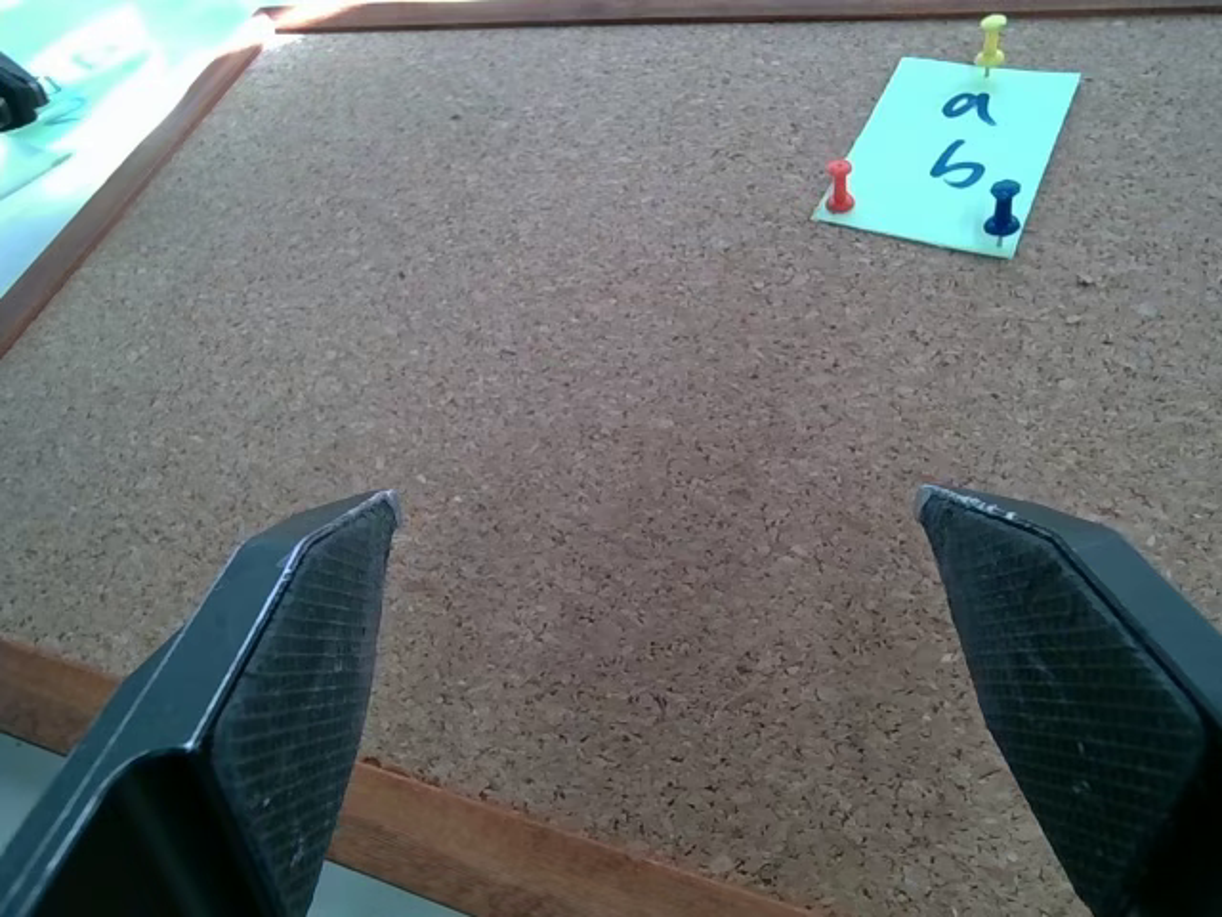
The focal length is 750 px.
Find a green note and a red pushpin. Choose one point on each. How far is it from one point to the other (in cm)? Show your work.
Green note: at (951, 128), depth ≈ 21.8 cm
Red pushpin: at (842, 201), depth ≈ 20.8 cm
Gap in the image plane ≈ 4.3 cm
Depth gap = 21.8 - 20.8 = 1.0 cm
Straight-line distance = √(gap in the image plane² + depth gap²) = √(4.3² + 1.0²) = 4.4 cm
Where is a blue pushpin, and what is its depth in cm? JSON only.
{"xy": [1003, 224], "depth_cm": 19.2}
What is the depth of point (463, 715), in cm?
15.7
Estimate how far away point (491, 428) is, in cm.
19.5
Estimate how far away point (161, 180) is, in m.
0.288
